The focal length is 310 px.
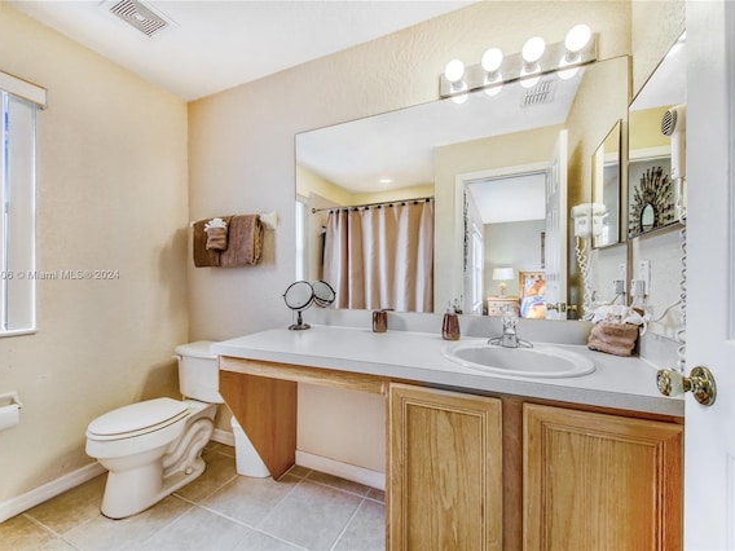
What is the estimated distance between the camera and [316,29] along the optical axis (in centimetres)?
159

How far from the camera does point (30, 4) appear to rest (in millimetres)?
1447

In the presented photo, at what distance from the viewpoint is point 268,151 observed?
6.45 feet

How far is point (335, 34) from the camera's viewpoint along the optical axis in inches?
64.2

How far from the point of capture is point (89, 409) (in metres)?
1.74

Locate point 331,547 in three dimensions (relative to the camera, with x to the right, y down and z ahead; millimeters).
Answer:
(-149, 1147, 1313)

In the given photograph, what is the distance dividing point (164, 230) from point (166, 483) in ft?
4.99

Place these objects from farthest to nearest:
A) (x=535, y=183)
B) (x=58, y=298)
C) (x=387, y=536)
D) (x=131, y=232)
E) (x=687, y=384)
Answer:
(x=131, y=232) > (x=58, y=298) > (x=535, y=183) > (x=387, y=536) > (x=687, y=384)

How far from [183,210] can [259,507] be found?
6.35 feet

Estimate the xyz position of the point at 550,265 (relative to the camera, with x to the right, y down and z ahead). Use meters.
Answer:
(0.79, -0.04, 1.35)

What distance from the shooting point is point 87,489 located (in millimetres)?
1656

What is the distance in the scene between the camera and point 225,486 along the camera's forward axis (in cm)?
169

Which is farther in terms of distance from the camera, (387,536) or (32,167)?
(32,167)

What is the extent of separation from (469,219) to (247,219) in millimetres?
1305

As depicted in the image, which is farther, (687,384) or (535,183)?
(535,183)

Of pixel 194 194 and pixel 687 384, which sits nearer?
pixel 687 384

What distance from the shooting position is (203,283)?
2.21m

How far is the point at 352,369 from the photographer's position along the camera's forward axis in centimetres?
114

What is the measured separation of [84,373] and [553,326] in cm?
242

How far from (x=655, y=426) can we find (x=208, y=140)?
2661 mm

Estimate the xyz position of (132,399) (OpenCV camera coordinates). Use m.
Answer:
(-1.46, 0.77, 1.93)

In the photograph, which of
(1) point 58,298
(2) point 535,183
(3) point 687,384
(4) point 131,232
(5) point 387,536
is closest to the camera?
(3) point 687,384

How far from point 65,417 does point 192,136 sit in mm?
1889
